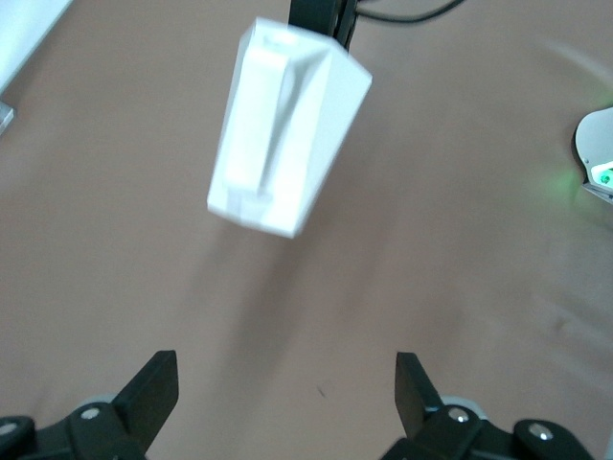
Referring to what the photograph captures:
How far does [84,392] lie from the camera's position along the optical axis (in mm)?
546

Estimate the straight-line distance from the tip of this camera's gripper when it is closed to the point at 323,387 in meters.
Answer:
0.47

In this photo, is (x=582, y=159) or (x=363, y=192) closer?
(x=363, y=192)

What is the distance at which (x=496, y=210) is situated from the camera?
2.276 ft

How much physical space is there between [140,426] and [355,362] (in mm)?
532

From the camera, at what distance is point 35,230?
56.9 cm

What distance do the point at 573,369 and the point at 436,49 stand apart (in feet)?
2.15

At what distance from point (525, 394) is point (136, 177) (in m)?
0.76

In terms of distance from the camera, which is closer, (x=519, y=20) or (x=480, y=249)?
(x=480, y=249)

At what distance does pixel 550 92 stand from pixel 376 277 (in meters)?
0.54

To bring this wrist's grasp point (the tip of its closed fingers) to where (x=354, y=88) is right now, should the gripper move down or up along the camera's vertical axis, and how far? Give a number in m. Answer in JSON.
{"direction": "up", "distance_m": 0.184}

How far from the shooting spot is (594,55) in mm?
785

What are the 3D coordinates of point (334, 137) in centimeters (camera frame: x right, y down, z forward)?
(2.0, -7.7, 29.8)

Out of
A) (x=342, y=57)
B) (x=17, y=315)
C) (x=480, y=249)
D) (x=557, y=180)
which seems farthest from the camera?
(x=557, y=180)

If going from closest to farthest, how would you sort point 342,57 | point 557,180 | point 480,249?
point 342,57, point 480,249, point 557,180

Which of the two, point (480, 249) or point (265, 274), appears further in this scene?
point (480, 249)

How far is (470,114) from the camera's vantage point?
71.7 centimetres

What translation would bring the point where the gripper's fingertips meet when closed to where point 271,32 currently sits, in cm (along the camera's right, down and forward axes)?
(-1.8, -21.2, 11.0)

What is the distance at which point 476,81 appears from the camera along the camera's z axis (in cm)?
73.0

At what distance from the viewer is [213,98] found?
645 mm

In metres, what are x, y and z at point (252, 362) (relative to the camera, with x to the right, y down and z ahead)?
(-0.091, 0.204, 0.588)

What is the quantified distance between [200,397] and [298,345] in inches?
6.64

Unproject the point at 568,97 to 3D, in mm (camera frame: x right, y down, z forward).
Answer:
(534, -282, 758)

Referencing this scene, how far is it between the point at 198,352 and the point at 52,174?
1.200ft

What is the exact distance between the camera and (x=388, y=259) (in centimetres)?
64.7

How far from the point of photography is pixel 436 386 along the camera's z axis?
626 mm

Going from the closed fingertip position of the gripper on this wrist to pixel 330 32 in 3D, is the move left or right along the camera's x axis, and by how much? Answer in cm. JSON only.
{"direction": "right", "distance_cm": 3.1}
